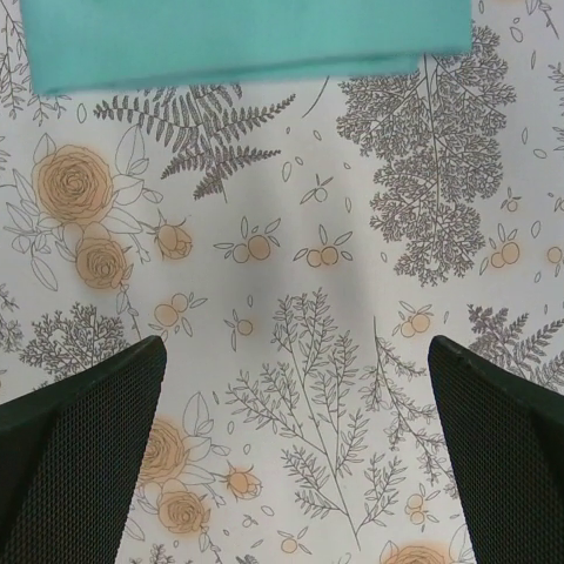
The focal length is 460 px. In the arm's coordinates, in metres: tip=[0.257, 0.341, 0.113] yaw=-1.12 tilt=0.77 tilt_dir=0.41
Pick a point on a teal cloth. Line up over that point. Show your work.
Teal cloth: pixel (86, 44)
Where the gripper would land: (292, 304)
Offset right in the picture ≈ -0.099 m
Offset up in the picture ≈ 0.129 m
Picture right, in the arm's axes = (cos(yaw), sin(yaw)) = (cos(-1.12), sin(-1.12)) = (0.436, -0.900)
Picture up, in the arm's axes = (-sin(yaw), cos(yaw)) = (0.900, 0.436)
Move = offset right × picture right + offset up × picture up = -0.099 × (0.436, -0.900) + 0.129 × (0.900, 0.436) = (0.073, 0.145) m
Goal = tip + move = (0.257, 0.341) + (0.073, 0.145) = (0.330, 0.486) m
Length of the move = √(0.073² + 0.145²) = 0.162 m
Lined up before the move (within 0.02 m)? 0.162 ≥ 0.02, so no
